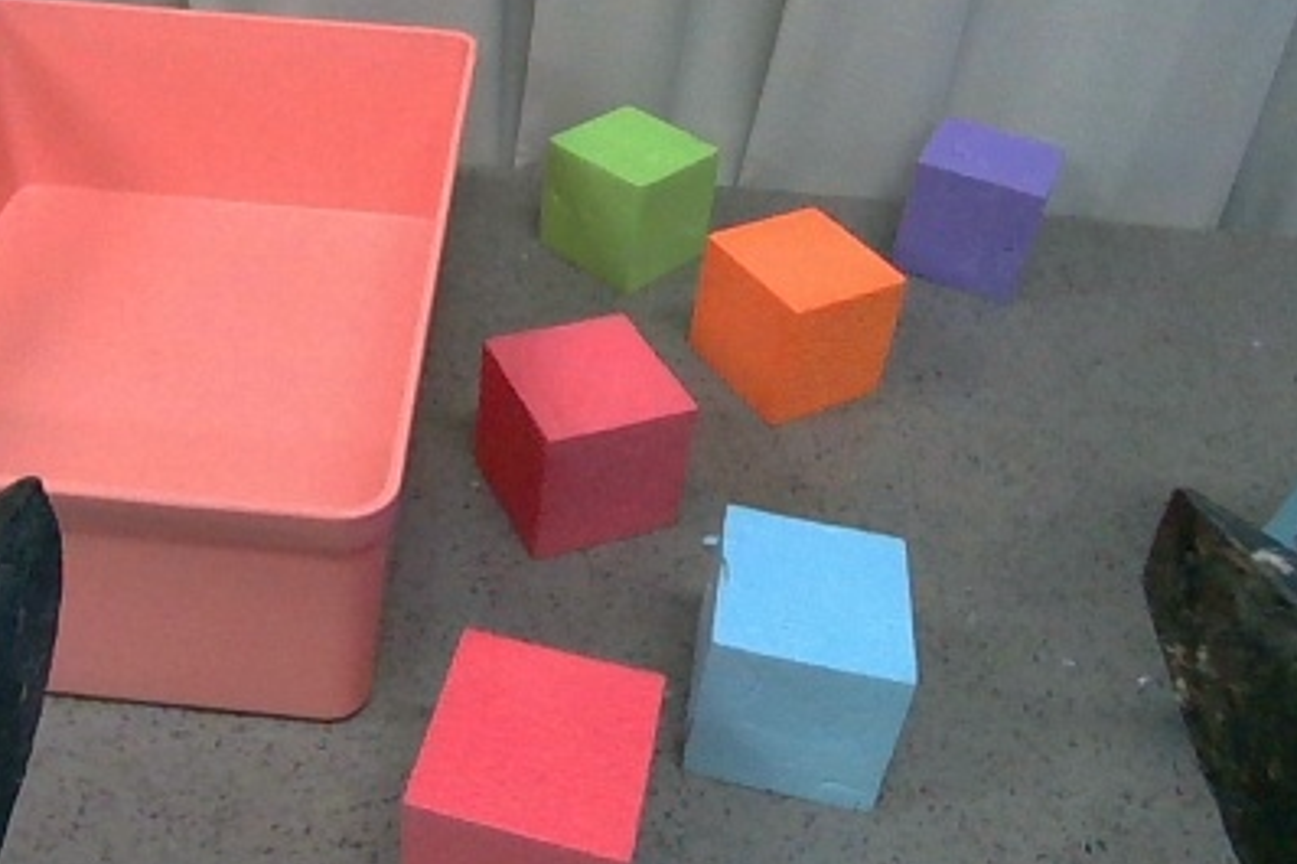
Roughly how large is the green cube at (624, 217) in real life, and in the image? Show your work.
Actual size ≈ 9.0 cm
Opposite edges: (615, 284), (639, 113)
Apparent size = √((639 - 615)² + (284 - 113)²) = 173 px
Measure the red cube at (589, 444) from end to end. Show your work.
Actual size ≈ 8.2 cm
Opposite edges: (563, 326), (610, 539)
Apparent size = √((610 - 563)² + (539 - 326)²) = 218 px
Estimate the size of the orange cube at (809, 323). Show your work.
Actual size ≈ 9.7 cm
Opposite edges: (716, 231), (871, 385)
Apparent size = √((871 - 716)² + (385 - 231)²) = 218 px
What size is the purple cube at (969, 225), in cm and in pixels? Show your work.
Actual size ≈ 8.3 cm
Opposite edges: (949, 286), (1001, 131)
Apparent size = √((1001 - 949)² + (286 - 131)²) = 163 px
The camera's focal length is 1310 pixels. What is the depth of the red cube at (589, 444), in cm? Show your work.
Distance = focal length × actual size / apparent size = 1310 × 8.2 / 218 = 49.3 cm
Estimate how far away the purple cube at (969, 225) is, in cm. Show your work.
Distance = focal length × actual size / apparent size = 1310 × 8.3 / 163 = 66.7 cm
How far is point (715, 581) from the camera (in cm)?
40.7
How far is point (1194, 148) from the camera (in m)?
0.70
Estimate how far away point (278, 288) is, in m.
0.62
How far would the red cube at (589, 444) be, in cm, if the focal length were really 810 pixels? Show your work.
Distance = focal length × actual size / apparent size = 810 × 8.2 / 218 = 30.5 cm
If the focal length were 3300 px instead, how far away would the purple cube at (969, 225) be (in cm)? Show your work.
Distance = focal length × actual size / apparent size = 3300 × 8.3 / 163 = 168.0 cm
